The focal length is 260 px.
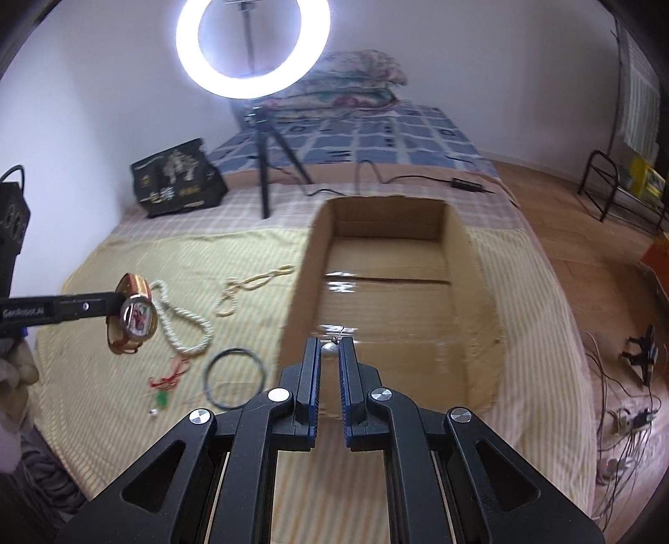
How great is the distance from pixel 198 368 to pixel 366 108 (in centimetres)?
112.5

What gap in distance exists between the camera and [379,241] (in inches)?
13.59

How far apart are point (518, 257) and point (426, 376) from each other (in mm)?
236

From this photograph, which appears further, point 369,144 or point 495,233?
point 369,144

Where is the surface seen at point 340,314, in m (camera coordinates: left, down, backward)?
(-0.011, 0.039, -0.276)

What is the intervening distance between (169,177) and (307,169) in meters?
0.317

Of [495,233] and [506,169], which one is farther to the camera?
[506,169]

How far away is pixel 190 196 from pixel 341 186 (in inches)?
12.72

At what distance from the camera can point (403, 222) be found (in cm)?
33.1

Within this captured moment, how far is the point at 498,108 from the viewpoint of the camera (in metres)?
1.070

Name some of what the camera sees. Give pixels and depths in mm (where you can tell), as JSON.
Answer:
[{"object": "dark bangle", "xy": [234, 379]}, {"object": "green pendant", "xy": [167, 381], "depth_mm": 236}, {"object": "loose small pearl", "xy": [153, 413], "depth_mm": 210}, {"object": "tripod", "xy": [263, 168], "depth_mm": 413}, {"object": "watch", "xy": [136, 320], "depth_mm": 134}, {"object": "small pearl earring", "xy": [329, 350]}]

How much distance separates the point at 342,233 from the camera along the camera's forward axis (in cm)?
35.5

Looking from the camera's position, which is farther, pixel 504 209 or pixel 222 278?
pixel 504 209

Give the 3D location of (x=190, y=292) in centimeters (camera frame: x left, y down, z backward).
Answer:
(19.7, 2.0, -32.8)

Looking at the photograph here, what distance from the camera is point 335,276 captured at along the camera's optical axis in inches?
12.24

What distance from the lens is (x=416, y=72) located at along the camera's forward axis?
41.91 inches

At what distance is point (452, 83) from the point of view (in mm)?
1057

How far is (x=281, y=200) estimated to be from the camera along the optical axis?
468 mm
